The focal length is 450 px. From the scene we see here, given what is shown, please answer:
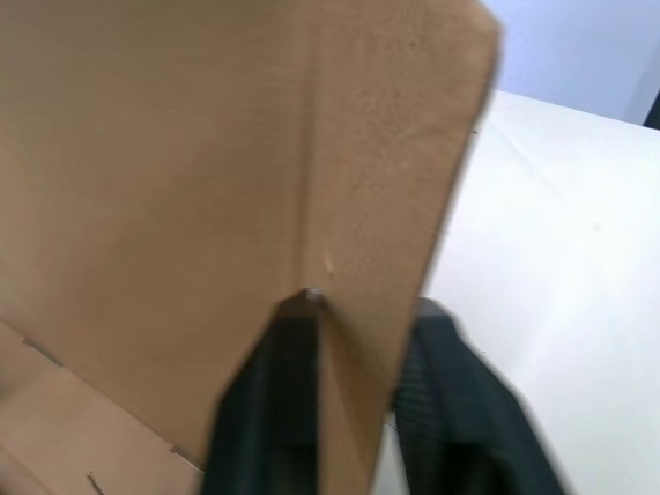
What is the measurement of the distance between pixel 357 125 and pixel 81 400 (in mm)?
218

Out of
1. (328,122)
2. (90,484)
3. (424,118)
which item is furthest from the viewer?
(90,484)

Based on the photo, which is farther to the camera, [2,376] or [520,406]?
[2,376]

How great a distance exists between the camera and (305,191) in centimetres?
9.4

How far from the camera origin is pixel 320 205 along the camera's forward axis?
9.1cm

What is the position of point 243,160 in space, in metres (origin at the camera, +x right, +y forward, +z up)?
(-0.018, 0.095, 0.018)

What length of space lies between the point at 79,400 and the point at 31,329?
0.05m

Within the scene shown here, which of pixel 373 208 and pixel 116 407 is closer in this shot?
pixel 373 208

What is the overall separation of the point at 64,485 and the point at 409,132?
0.22m

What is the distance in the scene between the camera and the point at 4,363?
0.24 m

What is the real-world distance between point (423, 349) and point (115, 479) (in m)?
0.19

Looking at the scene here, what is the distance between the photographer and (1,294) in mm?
234

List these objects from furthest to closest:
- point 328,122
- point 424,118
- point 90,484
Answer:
point 90,484 > point 328,122 > point 424,118

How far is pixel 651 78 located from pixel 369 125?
0.61m

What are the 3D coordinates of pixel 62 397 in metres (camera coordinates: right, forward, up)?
(-0.135, 0.221, -0.076)

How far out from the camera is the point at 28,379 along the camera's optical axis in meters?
0.23

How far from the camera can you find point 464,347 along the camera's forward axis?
0.221 feet

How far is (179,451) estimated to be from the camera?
200mm

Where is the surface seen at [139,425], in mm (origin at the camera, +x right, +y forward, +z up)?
(-91, 209, -84)

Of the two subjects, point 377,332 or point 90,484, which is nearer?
point 377,332

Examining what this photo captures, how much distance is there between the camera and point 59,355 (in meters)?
0.23

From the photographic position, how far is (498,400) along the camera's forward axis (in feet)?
0.21
